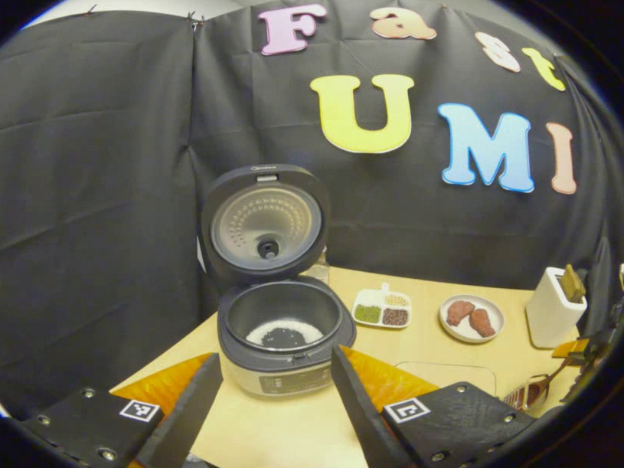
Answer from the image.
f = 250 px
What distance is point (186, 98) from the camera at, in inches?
30.5 inches
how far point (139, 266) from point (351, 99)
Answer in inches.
39.3 inches
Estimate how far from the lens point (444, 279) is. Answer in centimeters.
78.3 centimeters
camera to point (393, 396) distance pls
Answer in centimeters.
8.1 centimeters
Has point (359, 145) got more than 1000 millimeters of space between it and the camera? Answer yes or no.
no
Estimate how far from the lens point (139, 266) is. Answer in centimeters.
72.4 centimeters
